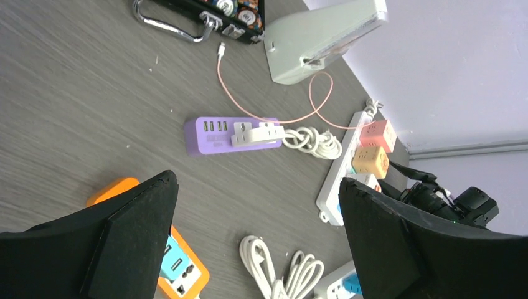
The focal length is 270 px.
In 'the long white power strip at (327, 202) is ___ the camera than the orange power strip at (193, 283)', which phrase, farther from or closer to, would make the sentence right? farther from
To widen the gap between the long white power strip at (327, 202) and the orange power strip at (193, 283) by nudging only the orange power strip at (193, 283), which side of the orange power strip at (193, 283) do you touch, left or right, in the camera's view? right
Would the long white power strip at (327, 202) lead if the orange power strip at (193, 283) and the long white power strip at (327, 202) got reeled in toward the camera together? no
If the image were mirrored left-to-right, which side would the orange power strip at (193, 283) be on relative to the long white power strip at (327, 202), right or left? right
